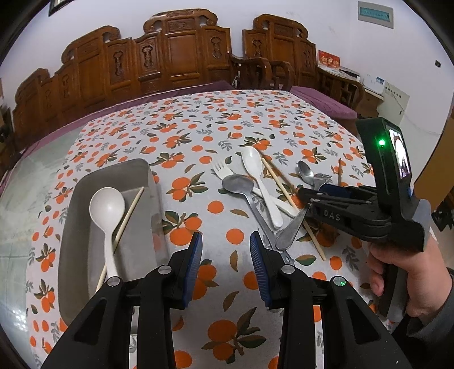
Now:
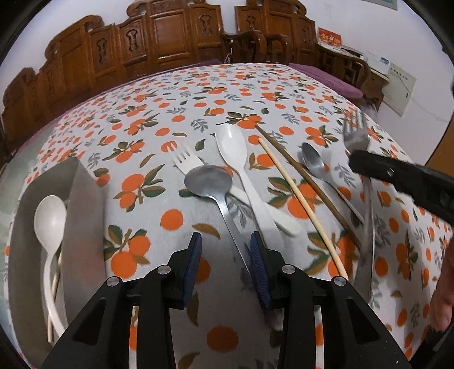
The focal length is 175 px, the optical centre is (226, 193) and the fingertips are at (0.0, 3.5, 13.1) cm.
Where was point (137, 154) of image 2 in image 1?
[180, 163]
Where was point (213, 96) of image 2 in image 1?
[232, 122]
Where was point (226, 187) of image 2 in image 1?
[250, 188]
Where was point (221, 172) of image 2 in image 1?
[245, 178]
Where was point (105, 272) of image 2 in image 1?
[166, 242]
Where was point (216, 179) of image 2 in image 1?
[243, 183]
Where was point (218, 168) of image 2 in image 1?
[243, 176]
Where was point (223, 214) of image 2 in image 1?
[250, 203]
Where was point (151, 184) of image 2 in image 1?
[197, 185]
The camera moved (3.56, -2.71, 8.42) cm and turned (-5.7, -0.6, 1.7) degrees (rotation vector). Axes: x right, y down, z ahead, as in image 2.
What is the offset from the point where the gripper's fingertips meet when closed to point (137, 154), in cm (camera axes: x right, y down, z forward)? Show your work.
Match in image 1: (180, 163)
Lens distortion: too large to triangulate
Depth ≈ 19.8 cm
Right of the camera ≈ -11.4 cm
Down from the camera ≈ -4.9 cm
Offset = (right, down, depth) - fingertips = (-11.4, -4.9, 19.8) - (0.0, 3.5, 13.1) = (-11.4, -8.4, 6.7) cm
Between the fingers? no
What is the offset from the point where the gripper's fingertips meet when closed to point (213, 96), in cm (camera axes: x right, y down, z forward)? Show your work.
Match in image 1: (232, 122)
Lens distortion: significant, but it mostly cancels in the depth
Corrected for the turn = (232, 122) rotated by (5.7, 0.6, -1.7) degrees = (232, 101)
Shift in x = 232 - 213 = 19 px
Pixels from centre = 232 - 226 = 6 px
Depth = (focal length × move right - pixels from centre × move ahead) / shift = (175 × 3.56 - 6 × 8.42) / 19 = (623 - 50.52) / 19 = 572.48 / 19 = 30.1 cm
Right of the camera ≈ -2.5 cm
Down from the camera ≈ -18.7 cm
Offset = (right, down, depth) - fingertips = (-2.5, -18.7, 30.1) - (0.0, 3.5, 13.1) = (-2.5, -22.2, 17.0) cm
Between the fingers? no
